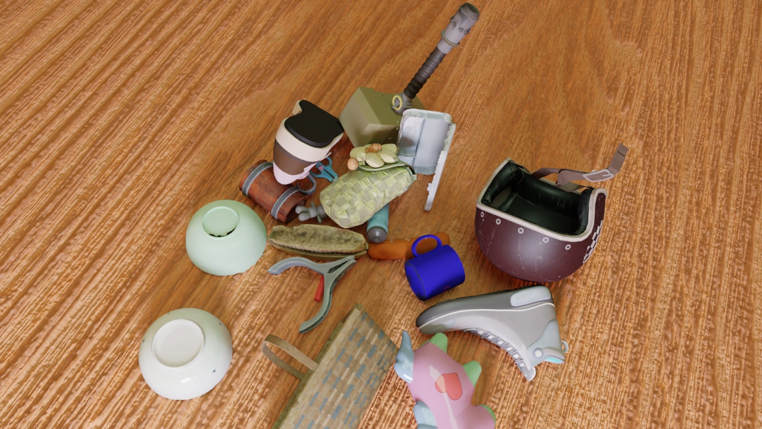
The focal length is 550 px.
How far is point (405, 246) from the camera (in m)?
1.03
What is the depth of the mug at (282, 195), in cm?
106.7
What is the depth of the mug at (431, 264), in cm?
100.8
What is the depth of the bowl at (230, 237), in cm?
101.2
